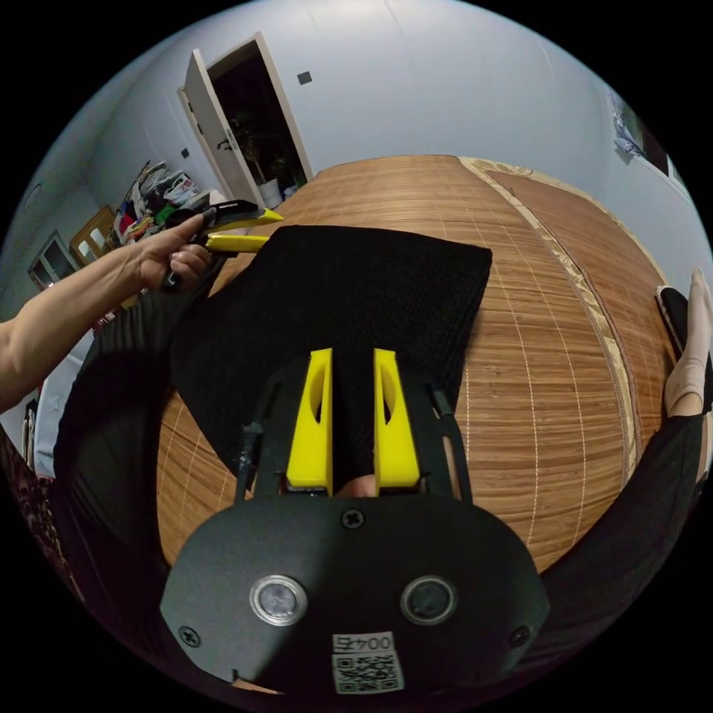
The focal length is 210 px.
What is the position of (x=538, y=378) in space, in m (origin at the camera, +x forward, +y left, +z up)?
(0.173, -0.194, -0.018)

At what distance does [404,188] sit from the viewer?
1.694 ft

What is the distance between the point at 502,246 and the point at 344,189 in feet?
2.020

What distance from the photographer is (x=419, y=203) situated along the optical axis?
0.431 metres

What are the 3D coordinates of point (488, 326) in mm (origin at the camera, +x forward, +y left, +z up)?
(219, -155, 42)

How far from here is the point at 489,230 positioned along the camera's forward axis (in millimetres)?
320

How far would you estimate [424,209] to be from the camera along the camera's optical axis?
40.8 cm

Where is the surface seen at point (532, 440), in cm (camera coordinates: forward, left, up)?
(14.7, -16.6, -7.5)

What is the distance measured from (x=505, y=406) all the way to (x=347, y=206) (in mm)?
610

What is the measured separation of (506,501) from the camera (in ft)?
0.425

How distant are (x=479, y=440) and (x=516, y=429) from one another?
0.041m

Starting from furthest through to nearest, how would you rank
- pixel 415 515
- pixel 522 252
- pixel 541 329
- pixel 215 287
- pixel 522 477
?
pixel 215 287 > pixel 522 252 > pixel 541 329 > pixel 522 477 > pixel 415 515

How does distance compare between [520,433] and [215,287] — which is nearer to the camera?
[520,433]

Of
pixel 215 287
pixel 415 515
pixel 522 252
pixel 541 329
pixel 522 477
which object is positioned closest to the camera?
pixel 415 515

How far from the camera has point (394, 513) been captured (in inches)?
1.84

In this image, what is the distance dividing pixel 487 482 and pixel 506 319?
0.189 m

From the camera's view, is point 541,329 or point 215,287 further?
point 215,287

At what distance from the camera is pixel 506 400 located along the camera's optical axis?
174 mm

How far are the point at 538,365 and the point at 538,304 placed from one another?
10.3cm

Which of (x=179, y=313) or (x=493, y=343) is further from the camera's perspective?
(x=179, y=313)

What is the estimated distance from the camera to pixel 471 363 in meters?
0.202

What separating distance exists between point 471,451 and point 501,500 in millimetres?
55

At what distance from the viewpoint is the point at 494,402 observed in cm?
17.7
